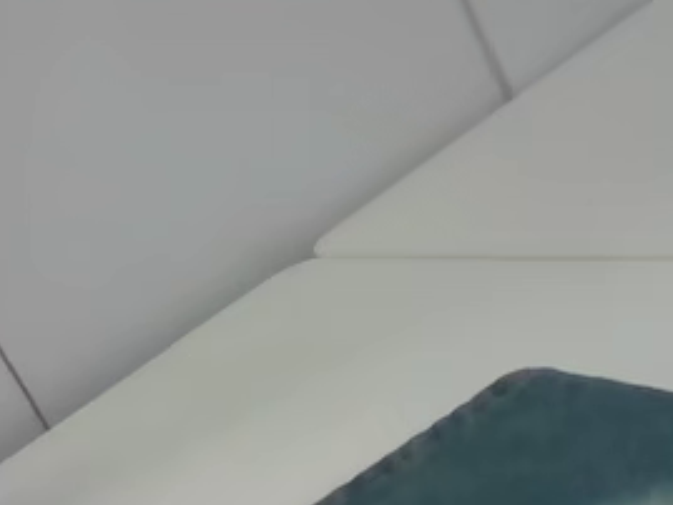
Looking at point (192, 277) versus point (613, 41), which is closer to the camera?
point (192, 277)

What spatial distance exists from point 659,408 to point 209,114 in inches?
17.58

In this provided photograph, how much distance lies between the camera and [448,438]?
61.7 cm

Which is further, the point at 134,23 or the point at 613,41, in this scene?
the point at 613,41

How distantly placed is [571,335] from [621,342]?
0.111 ft

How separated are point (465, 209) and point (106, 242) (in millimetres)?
213

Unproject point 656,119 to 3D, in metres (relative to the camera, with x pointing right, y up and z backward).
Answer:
(0.175, 0.072, -0.873)

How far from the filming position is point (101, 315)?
91.1 cm

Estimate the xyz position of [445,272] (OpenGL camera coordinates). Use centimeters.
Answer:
(5.7, -1.1, -81.2)

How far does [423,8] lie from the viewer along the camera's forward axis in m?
1.00

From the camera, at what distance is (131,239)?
91.7cm

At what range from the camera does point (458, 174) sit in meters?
0.96

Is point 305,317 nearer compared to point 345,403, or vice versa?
point 345,403

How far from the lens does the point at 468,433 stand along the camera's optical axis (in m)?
0.61

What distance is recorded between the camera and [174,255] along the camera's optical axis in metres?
0.93

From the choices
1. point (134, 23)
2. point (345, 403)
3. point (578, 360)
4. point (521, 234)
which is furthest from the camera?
point (134, 23)

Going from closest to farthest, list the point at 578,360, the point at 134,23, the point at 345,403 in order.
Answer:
the point at 578,360, the point at 345,403, the point at 134,23

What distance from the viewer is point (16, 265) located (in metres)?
0.88

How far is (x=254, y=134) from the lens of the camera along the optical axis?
3.122 feet

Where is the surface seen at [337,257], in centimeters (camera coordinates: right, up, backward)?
(0.1, -0.3, -92.5)

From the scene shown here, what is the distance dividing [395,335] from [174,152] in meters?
0.23

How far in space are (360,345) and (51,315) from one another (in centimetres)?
21.8

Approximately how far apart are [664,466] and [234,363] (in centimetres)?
35.5
